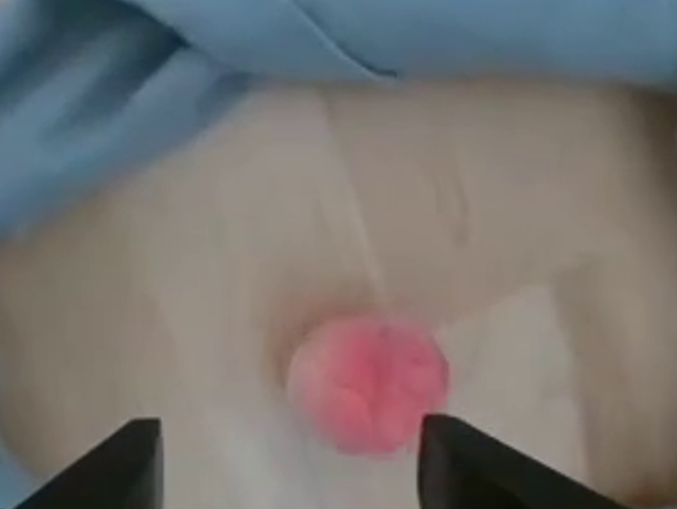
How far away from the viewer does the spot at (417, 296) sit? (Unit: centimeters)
17.8 cm from the camera.
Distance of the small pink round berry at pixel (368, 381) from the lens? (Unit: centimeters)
16.2 cm from the camera.
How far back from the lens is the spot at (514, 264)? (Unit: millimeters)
Looks like 183 mm.
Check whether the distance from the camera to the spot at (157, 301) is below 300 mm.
yes
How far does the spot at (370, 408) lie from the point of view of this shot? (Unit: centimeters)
Maybe 16.2 cm.
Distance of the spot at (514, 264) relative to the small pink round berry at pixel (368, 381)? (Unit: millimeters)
approx 44 mm
